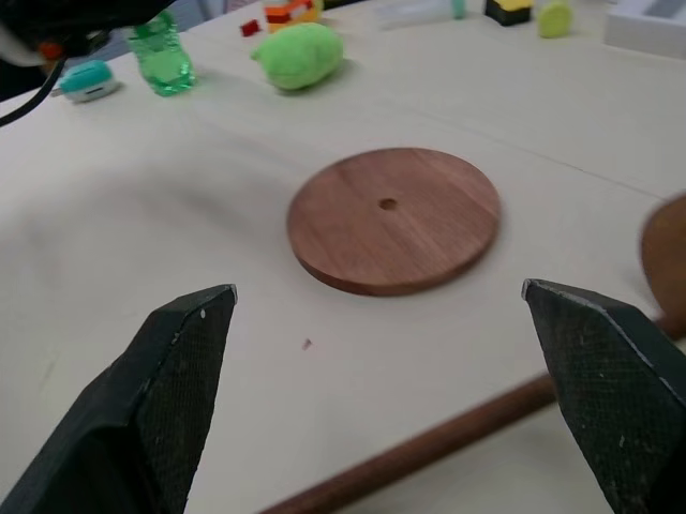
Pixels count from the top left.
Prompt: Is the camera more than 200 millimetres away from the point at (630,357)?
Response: no

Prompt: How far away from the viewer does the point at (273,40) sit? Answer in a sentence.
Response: The camera sees the point at (273,40) at a depth of 440 millimetres.

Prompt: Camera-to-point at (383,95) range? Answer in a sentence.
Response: In camera coordinates, the point at (383,95) has a depth of 421 millimetres.

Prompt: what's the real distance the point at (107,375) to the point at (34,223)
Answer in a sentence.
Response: Taking depth into account, the point at (107,375) and the point at (34,223) are 379 millimetres apart.

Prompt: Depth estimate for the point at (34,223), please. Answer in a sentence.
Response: Measured from the camera, the point at (34,223) is 360 millimetres away.

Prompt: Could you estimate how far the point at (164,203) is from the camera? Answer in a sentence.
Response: Seen from the camera, the point at (164,203) lies at a depth of 347 millimetres.

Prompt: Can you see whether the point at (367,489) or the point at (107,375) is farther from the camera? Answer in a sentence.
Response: Between the point at (367,489) and the point at (107,375), the one lying at greater depth is the point at (367,489).

